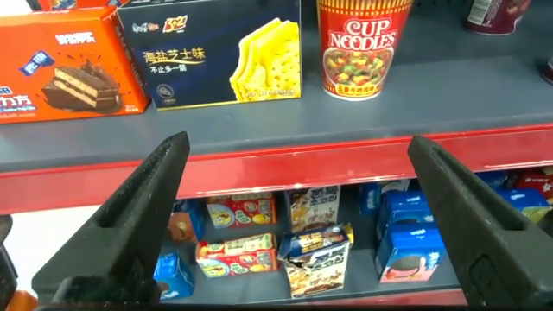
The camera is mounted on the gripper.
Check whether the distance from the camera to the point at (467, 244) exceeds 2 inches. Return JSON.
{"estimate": true}
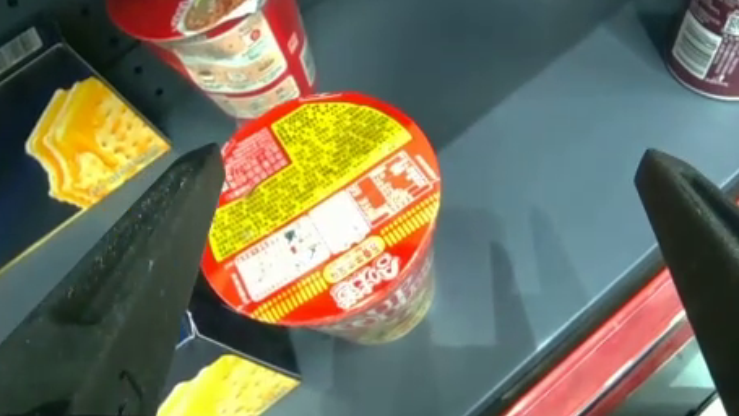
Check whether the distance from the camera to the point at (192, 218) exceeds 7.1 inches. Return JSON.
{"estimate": false}
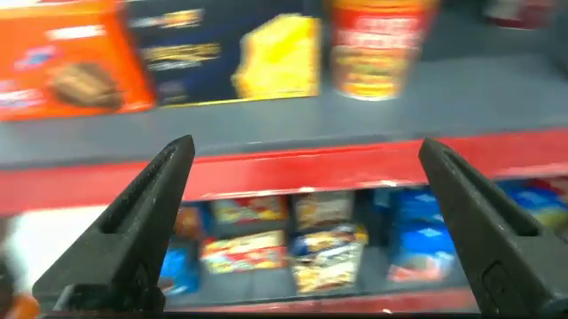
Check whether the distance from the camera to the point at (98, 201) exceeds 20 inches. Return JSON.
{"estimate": false}
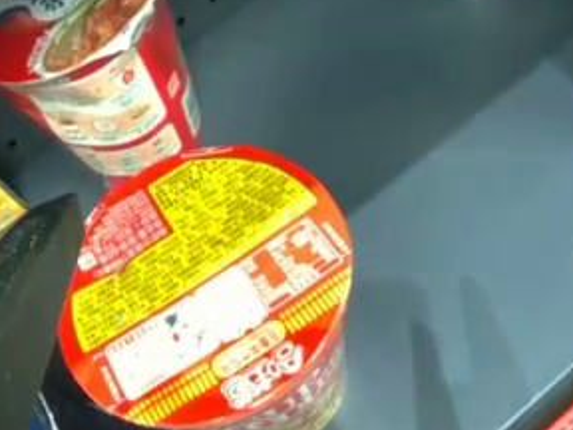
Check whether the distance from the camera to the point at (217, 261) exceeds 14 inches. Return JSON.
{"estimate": false}
